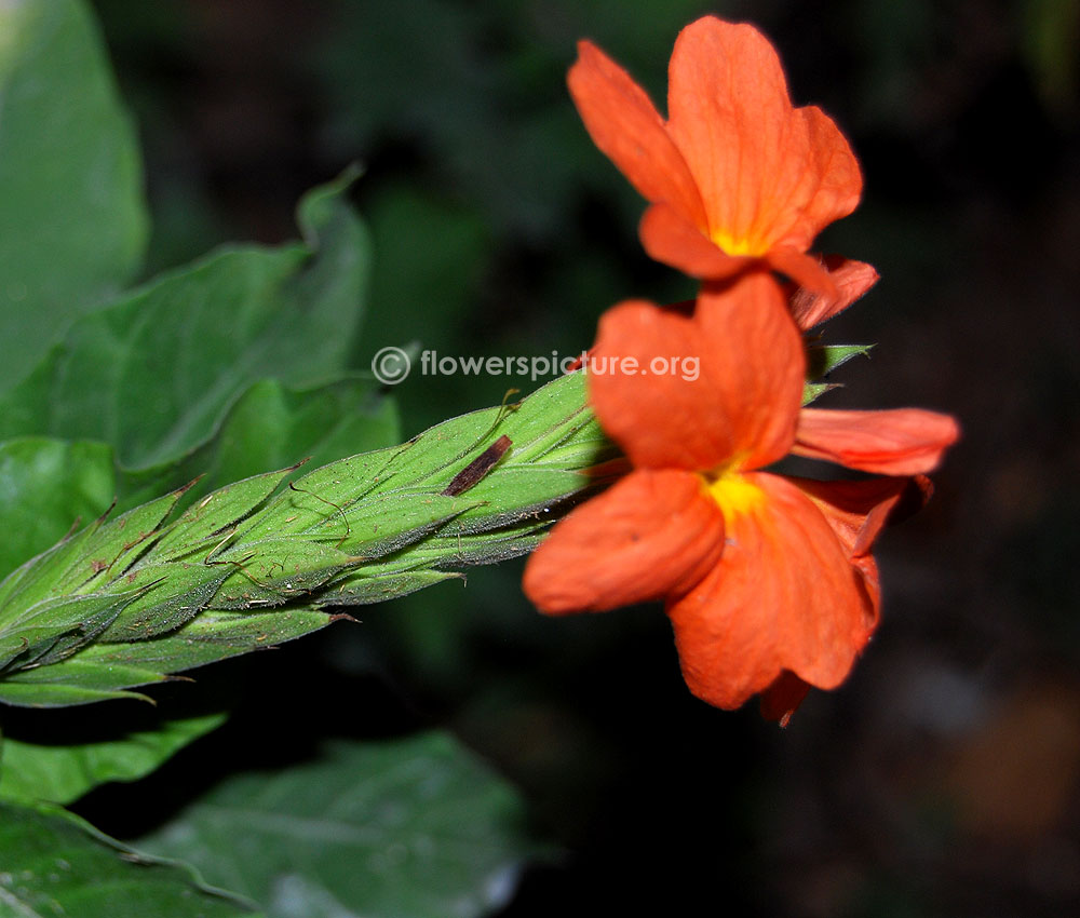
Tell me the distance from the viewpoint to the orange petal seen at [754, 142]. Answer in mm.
That's 120 millimeters.
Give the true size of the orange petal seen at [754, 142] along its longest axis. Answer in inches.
Approximately 0.8 inches.
